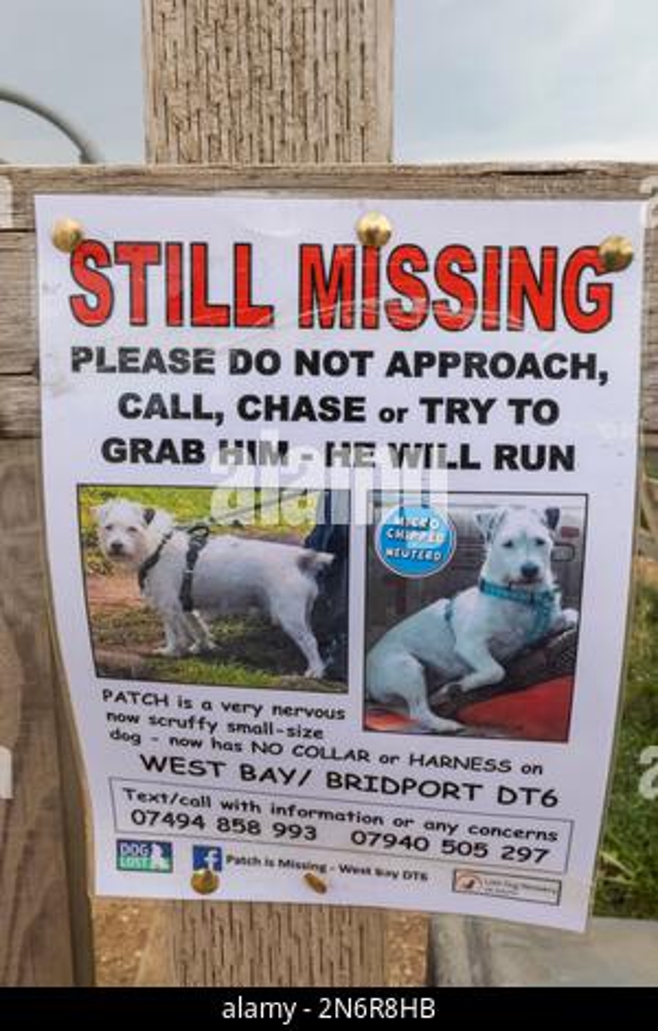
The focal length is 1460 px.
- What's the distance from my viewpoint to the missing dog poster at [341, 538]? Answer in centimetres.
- 57.9 centimetres
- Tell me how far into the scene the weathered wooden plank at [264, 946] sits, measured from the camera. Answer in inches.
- 26.1 inches
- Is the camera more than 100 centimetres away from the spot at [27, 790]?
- no
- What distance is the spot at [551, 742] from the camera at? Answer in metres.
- 0.588 metres
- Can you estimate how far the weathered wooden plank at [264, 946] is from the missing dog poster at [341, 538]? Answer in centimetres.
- 20.9 centimetres
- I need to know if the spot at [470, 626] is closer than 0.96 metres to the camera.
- yes
